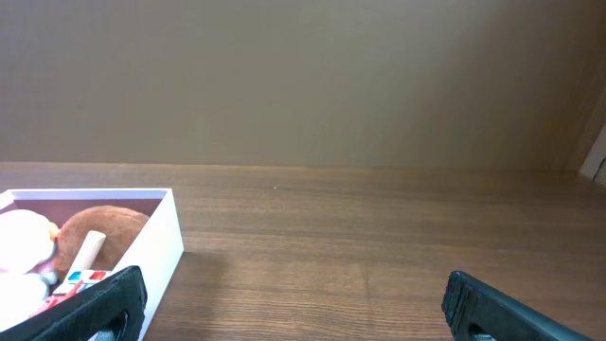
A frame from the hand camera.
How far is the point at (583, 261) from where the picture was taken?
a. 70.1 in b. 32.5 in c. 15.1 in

c. 15.1 in

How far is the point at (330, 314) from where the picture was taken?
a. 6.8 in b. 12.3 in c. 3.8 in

b. 12.3 in

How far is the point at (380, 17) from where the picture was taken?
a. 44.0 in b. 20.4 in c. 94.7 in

b. 20.4 in

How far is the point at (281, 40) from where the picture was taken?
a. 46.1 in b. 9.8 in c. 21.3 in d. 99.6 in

c. 21.3 in

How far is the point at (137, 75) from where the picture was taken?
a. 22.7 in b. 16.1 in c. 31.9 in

a. 22.7 in

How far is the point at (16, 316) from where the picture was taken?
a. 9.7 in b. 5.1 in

a. 9.7 in

